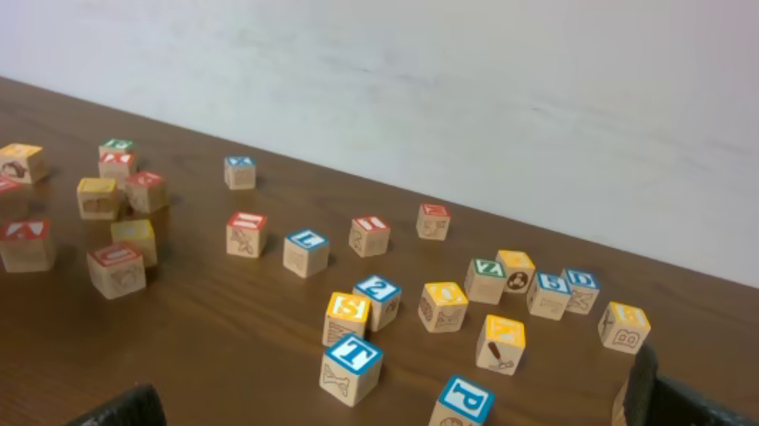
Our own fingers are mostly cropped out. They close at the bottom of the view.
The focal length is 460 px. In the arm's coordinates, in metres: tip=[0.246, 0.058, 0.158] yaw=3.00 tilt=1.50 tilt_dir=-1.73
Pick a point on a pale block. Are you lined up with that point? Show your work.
Pale block: pixel (625, 326)
Going straight down, the gripper lands: below the image
Offset right in the image ≈ 0.228 m
Offset up in the image ≈ 0.258 m
Image right, in the arm's axes = (cos(yaw), sin(yaw)) = (cos(3.00), sin(3.00)) = (-0.990, 0.141)
Image up, in the arm's axes = (-sin(yaw), cos(yaw)) = (-0.141, -0.990)
Move = offset right · image right + offset up · image up = 0.228 · (-0.990, 0.141) + 0.258 · (-0.141, -0.990) = (-0.262, -0.223) m
Target = tip + move = (0.246, 0.058) + (-0.262, -0.223) = (-0.016, -0.165) m
Distance to move = √((-0.262)² + (-0.223)²) = 0.344 m
Lined up (within 0.02 m)? 0.344 ≥ 0.02, so no
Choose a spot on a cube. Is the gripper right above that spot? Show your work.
Cube: pixel (375, 287)
Going straight down, the gripper lands: below the image
Offset right in the image ≈ 0.005 m
Offset up in the image ≈ 0.249 m
Image right, in the arm's axes = (cos(yaw), sin(yaw)) = (cos(3.00), sin(3.00)) = (-0.990, 0.141)
Image up, in the arm's axes = (-sin(yaw), cos(yaw)) = (-0.141, -0.990)
Move = offset right · image right + offset up · image up = 0.005 · (-0.990, 0.141) + 0.249 · (-0.141, -0.990) = (-0.040, -0.246) m
Target = tip + move = (0.246, 0.058) + (-0.040, -0.246) = (0.206, -0.188) m
Distance to move = √((-0.040)² + (-0.246)²) = 0.249 m
Lined up (within 0.02 m)? 0.249 ≥ 0.02, so no
